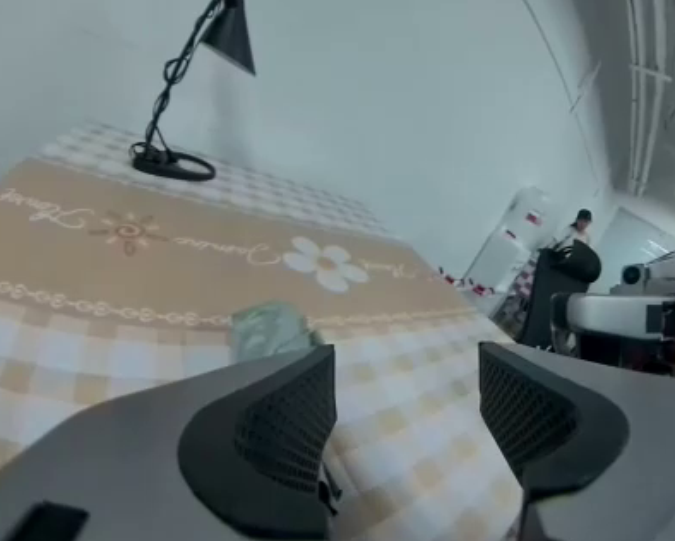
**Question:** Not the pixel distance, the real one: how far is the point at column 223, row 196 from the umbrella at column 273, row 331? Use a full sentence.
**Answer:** The estimated distance from the umbrella at column 273, row 331 to the point at column 223, row 196 is 0.447 metres.

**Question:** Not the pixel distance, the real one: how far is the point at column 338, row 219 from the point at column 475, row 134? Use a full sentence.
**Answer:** The estimated distance from the point at column 475, row 134 to the point at column 338, row 219 is 1.001 metres.

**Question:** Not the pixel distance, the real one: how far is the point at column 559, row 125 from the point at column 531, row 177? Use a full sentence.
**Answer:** The estimated distance from the point at column 531, row 177 to the point at column 559, row 125 is 0.512 metres.

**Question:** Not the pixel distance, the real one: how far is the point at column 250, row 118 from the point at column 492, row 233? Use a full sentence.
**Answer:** The estimated distance from the point at column 492, row 233 to the point at column 250, row 118 is 1.811 metres.

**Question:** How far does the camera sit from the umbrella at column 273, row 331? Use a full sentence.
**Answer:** The z-distance from the camera to the umbrella at column 273, row 331 is 0.267 metres.

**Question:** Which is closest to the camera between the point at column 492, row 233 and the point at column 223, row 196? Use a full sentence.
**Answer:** In this photo, of the point at column 492, row 233 and the point at column 223, row 196, the one closer to the camera is the point at column 223, row 196.

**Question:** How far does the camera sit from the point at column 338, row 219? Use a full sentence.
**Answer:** In camera coordinates, the point at column 338, row 219 has a depth of 0.786 metres.

